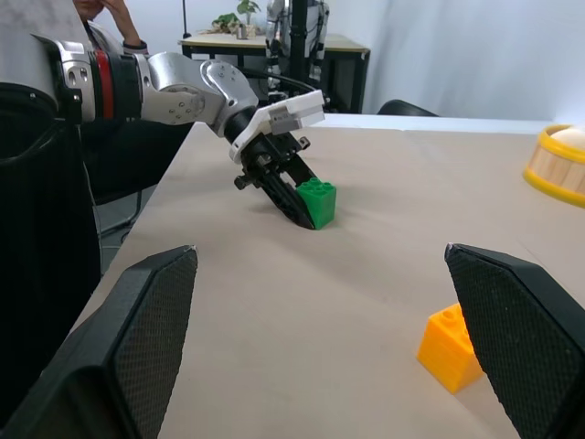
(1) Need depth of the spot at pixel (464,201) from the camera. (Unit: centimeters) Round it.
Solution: About 44cm.
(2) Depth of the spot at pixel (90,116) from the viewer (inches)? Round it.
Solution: About 13in.
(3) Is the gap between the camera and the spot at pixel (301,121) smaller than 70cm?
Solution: Yep.
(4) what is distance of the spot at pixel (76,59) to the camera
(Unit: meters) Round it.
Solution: About 0.29m.
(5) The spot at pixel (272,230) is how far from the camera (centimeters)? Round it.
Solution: About 35cm.
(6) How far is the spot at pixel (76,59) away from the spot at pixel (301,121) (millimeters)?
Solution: About 195mm.
